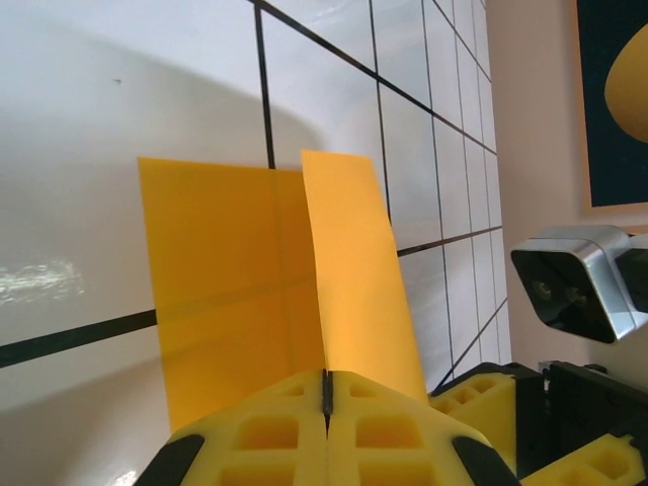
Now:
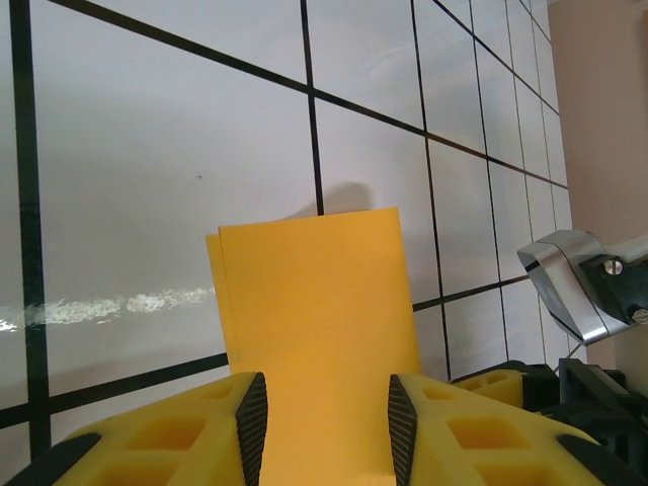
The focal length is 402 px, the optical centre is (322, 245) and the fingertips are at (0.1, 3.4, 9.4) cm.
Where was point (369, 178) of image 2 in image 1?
[322, 118]
